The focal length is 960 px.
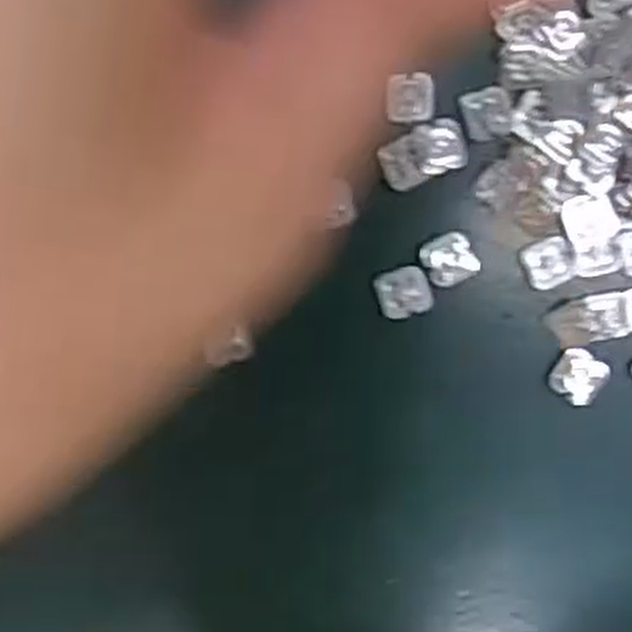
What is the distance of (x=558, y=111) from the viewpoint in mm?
205

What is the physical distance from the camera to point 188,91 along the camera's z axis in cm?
9.2

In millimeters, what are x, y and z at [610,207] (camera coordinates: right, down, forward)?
(64, -23, 208)

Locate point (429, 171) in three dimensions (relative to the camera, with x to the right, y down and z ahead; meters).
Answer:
(0.024, -0.031, 0.208)

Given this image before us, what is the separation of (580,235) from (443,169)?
33mm

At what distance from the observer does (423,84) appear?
0.205m

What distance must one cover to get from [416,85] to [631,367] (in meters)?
0.078

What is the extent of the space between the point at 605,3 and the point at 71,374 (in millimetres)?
155

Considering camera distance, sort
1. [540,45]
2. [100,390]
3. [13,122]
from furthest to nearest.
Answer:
[540,45], [100,390], [13,122]

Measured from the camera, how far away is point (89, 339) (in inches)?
3.86

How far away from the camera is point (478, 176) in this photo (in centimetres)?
20.8

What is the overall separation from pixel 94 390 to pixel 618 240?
0.142 meters

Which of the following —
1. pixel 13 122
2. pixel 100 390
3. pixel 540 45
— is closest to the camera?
pixel 13 122

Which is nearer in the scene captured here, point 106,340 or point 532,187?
point 106,340

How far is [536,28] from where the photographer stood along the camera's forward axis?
0.666ft

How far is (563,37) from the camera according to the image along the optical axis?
0.666ft

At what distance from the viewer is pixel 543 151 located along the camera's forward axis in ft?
0.677

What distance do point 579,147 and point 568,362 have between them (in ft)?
0.153

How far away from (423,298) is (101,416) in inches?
4.51

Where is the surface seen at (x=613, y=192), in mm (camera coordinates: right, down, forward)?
(64, -27, 207)

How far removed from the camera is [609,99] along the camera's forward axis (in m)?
0.205

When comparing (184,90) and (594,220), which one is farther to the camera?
(594,220)

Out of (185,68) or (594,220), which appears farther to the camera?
(594,220)
